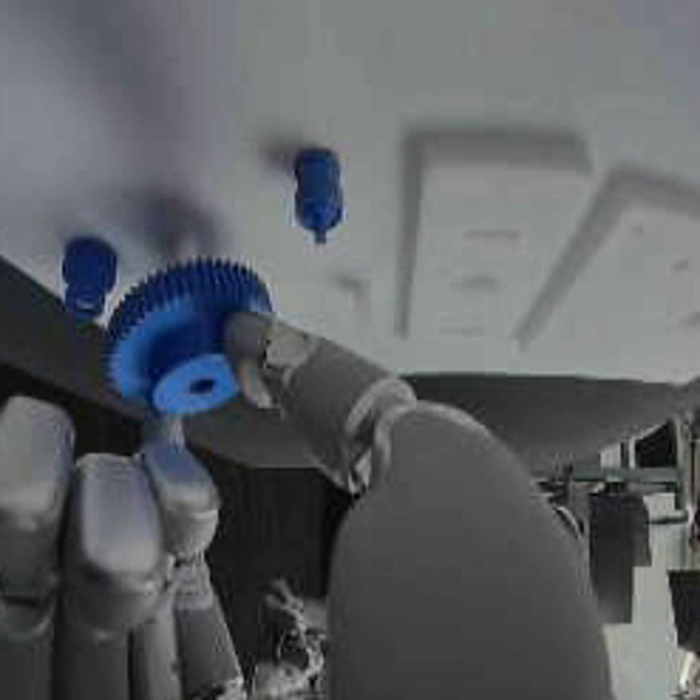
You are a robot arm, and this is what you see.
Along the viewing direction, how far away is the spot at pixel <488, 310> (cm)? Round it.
around 18 cm

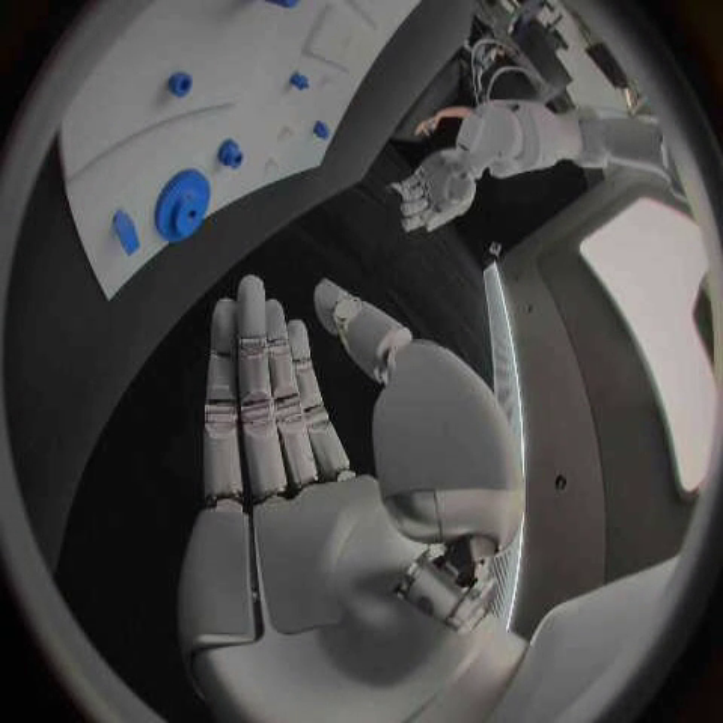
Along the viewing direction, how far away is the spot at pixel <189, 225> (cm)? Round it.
around 14 cm

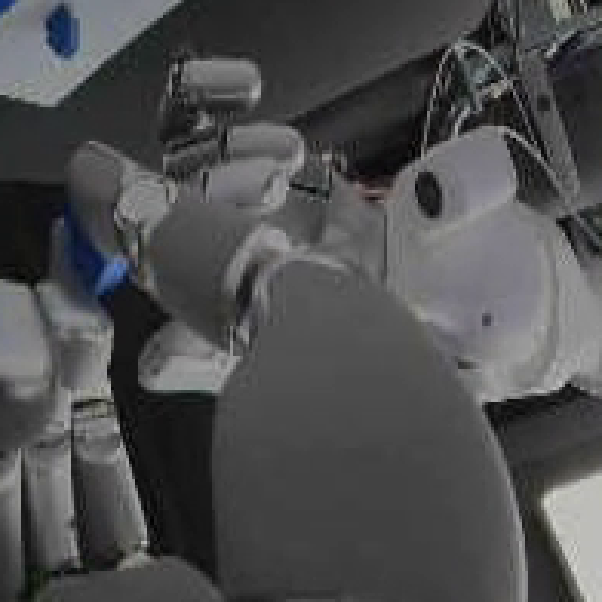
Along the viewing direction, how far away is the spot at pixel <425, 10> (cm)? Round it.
around 48 cm

